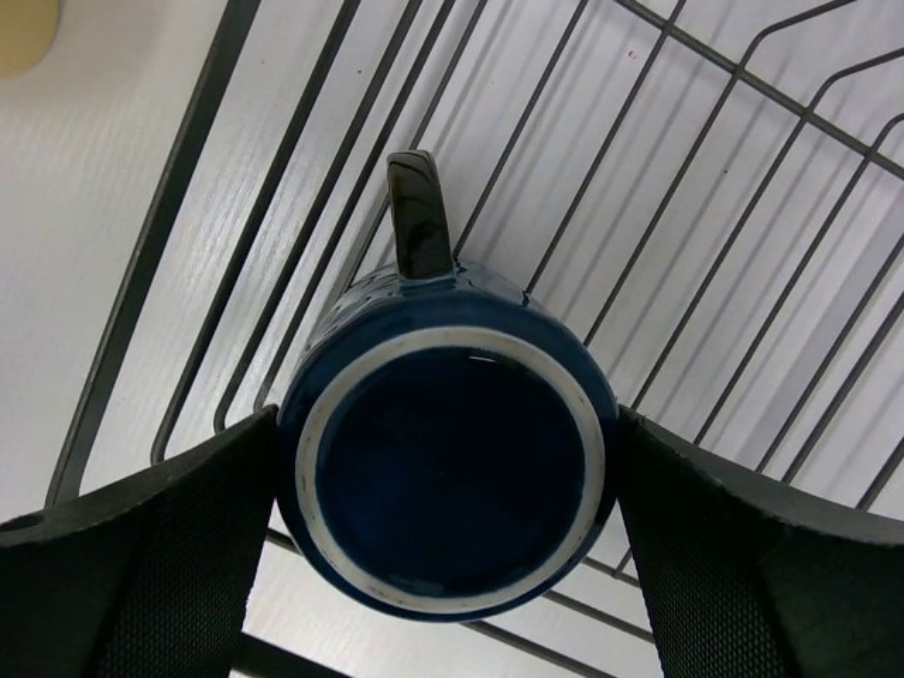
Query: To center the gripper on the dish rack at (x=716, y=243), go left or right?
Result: Right.
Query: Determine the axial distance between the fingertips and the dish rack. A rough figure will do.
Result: 95 mm.
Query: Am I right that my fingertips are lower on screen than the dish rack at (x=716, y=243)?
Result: Yes.
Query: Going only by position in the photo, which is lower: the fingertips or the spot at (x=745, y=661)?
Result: The spot at (x=745, y=661).
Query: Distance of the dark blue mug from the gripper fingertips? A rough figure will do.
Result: 28 mm.
